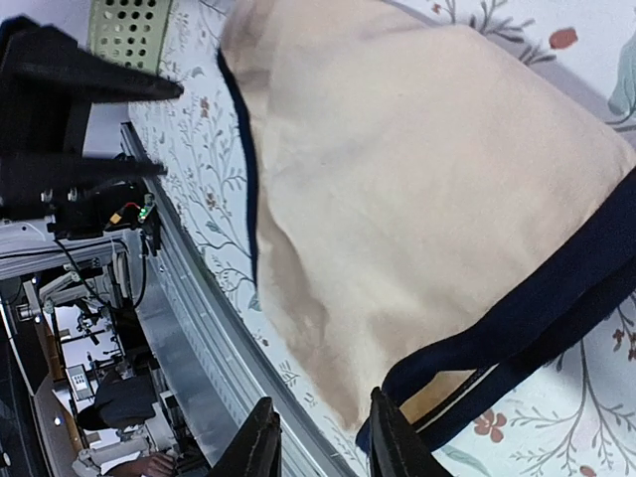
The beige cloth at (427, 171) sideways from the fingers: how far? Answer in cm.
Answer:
3.6 cm right
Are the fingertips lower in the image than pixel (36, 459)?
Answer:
No
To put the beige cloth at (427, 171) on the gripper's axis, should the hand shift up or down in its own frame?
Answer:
Up
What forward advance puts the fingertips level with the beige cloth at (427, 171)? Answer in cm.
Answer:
Approximately 4.8 cm
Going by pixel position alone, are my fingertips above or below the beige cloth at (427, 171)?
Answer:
Below
